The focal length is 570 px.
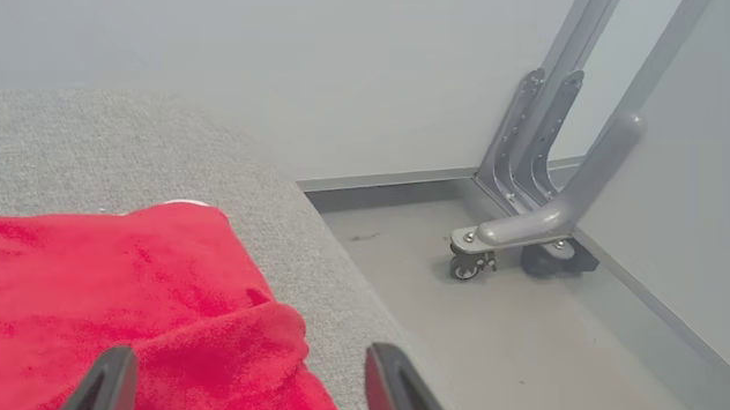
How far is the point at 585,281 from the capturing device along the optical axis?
3.097ft

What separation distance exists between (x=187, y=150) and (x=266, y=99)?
0.436 m

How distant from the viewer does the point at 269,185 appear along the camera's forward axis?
28.7cm

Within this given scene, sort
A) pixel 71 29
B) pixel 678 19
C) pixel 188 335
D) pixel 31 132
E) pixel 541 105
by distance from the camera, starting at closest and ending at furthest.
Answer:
pixel 188 335, pixel 31 132, pixel 71 29, pixel 678 19, pixel 541 105

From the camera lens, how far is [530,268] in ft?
2.999

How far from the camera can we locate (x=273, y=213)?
264mm

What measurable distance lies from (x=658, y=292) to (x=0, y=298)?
782mm

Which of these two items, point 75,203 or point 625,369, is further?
point 625,369

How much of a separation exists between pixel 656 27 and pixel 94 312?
0.915 m

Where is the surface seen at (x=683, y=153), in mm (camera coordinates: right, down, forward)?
(352, -53, 746)

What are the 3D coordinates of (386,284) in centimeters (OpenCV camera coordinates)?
(2.9, 11.1, 81.5)

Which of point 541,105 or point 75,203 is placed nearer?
point 75,203

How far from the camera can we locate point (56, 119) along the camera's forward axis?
274 mm

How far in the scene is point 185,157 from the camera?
10.97 inches

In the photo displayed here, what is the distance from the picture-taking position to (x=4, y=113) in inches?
10.49

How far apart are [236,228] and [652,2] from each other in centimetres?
78.3

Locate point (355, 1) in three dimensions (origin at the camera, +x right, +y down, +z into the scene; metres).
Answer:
(-0.016, -0.221, 0.688)

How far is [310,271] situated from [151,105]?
0.510 feet

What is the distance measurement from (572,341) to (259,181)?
0.671 metres

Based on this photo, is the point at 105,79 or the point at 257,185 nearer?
the point at 257,185

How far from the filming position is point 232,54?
652mm

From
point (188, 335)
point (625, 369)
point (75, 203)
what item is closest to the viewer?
point (188, 335)

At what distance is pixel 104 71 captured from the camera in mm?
588
